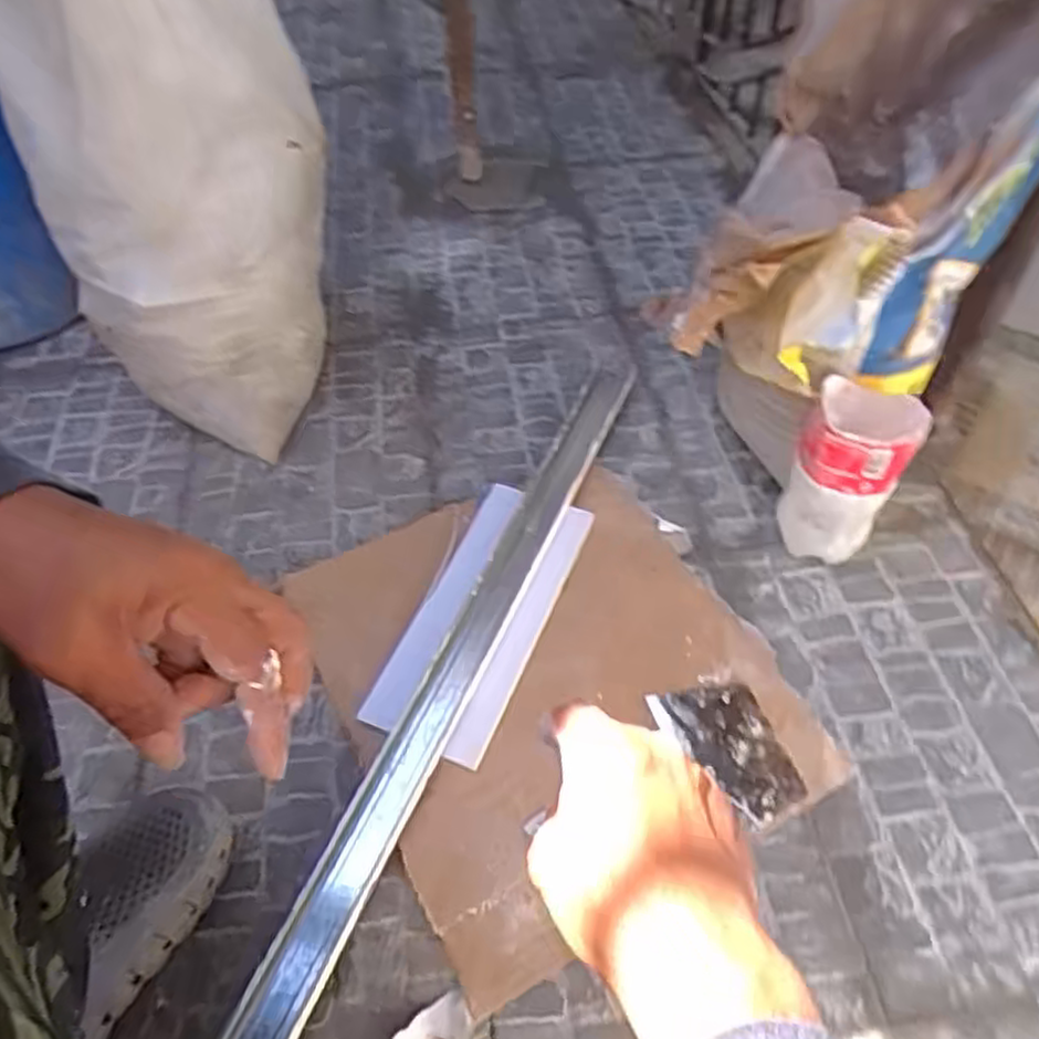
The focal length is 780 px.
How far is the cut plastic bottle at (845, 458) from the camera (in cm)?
78.6
